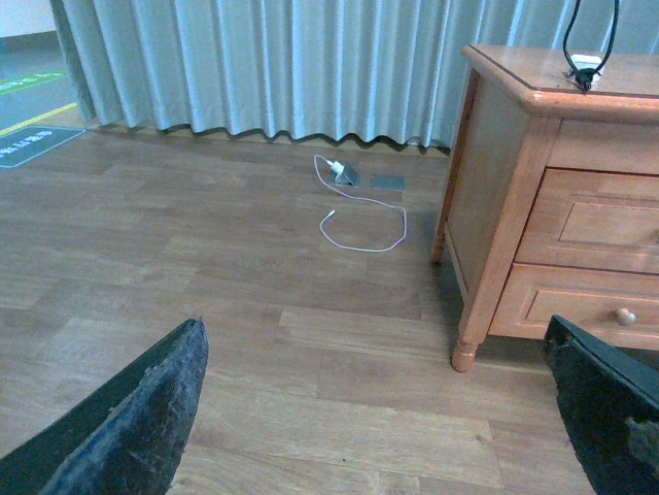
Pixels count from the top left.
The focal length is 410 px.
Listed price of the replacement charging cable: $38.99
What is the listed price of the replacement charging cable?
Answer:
$38.99
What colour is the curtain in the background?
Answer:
The curtain is light blue.
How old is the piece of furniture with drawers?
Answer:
The age of the furniture cannot be determined from the photo.
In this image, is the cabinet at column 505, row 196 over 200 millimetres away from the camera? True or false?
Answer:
true
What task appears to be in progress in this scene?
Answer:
Possibly picking up or handling cables
